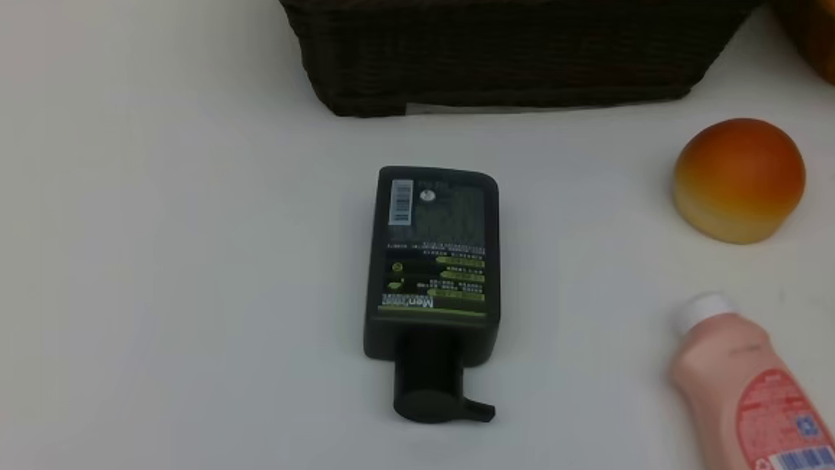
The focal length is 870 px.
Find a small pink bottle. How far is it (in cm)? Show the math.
Location: (767, 444)
Edge pixels: (699, 441), (796, 383)
Size in pixels = sqrt((796 - 699)^2 + (441 - 383)^2) = 113 px
True size ≈ 5.0 cm
Distance from the camera = focal length * true size / size in pixels = 870 * 5.0 / 113 = 38.5 cm
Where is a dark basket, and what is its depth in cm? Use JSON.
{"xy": [397, 33], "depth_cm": 46.9}
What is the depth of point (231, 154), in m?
0.502
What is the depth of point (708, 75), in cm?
56.9
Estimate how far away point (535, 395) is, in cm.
42.4
